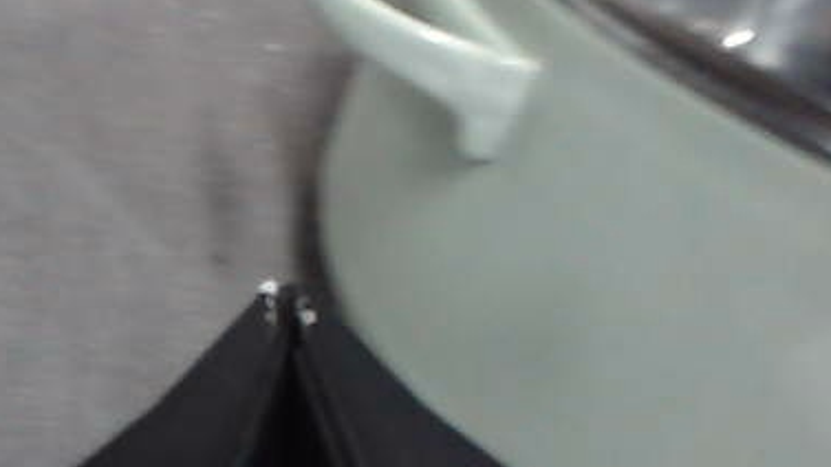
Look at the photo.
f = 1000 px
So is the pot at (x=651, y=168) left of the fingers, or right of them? right
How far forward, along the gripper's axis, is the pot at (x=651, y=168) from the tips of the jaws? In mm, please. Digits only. 48
